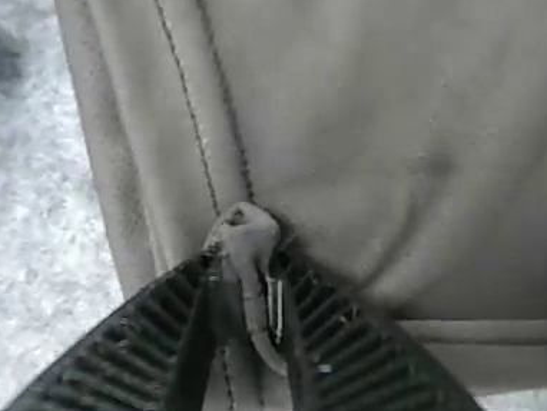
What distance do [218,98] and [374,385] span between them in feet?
0.185

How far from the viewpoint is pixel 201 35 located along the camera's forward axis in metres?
0.114

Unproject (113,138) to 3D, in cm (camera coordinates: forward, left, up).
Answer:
(11.9, 2.9, 1.2)

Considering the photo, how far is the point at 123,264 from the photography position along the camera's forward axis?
0.127m

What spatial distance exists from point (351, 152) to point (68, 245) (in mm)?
58

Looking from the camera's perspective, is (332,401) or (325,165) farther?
(325,165)

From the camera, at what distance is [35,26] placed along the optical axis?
11.7 cm

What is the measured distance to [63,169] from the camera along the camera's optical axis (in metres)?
0.124

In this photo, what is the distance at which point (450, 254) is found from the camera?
0.122m

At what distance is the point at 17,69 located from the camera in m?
0.119

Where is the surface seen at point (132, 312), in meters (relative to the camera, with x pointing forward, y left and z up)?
(0.100, 0.021, -0.016)

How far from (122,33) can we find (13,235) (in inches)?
1.79

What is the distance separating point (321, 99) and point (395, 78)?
0.55 inches

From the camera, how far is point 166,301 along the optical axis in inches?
4.11

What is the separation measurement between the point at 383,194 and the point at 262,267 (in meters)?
0.026

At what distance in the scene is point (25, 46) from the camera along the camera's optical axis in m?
0.118

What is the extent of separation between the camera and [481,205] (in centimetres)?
12.0

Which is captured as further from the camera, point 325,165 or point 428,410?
point 325,165

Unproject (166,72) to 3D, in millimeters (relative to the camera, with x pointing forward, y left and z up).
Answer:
(115, 19, 24)

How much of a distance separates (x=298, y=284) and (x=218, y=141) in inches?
1.17

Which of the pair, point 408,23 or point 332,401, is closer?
point 332,401
